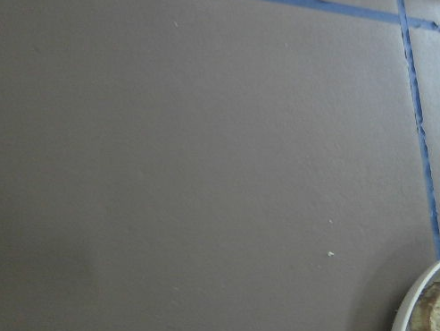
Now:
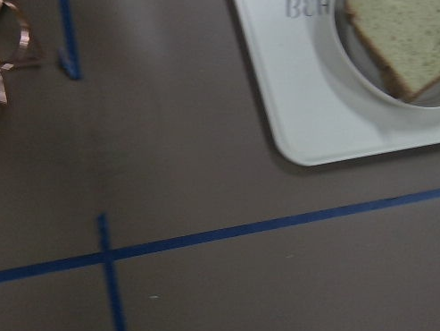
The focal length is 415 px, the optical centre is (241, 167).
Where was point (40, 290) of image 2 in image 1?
out of view
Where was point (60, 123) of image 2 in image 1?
out of view
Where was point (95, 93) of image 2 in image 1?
out of view
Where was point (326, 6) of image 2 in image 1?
out of view
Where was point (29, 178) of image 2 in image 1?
out of view
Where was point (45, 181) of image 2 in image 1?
out of view
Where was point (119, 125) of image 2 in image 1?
out of view
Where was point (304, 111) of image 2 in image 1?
out of view
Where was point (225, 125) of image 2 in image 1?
out of view
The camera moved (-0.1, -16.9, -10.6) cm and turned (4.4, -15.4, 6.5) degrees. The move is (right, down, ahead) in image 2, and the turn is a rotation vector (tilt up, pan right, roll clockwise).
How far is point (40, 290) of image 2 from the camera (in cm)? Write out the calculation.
Match in image 1: out of view, so can't triangulate
Depth ~ 34.9 cm
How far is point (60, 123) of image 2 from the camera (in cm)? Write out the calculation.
Match in image 1: out of view, so can't triangulate
Depth ~ 38.8 cm
